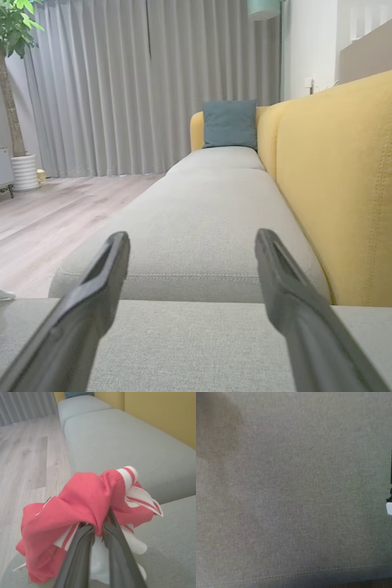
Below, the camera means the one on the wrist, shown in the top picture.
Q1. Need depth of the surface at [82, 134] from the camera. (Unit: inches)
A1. 153.0 inches, roughly.

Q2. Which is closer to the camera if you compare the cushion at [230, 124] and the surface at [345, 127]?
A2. The surface at [345, 127] is closer to the camera.

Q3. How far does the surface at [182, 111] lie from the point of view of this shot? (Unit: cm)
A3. Somewhere near 369.8 centimeters.

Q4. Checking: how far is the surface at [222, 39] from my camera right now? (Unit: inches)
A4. 136.7 inches or so.

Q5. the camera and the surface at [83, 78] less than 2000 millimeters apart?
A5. No.

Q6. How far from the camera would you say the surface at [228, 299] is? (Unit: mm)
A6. 549 millimeters, roughly.

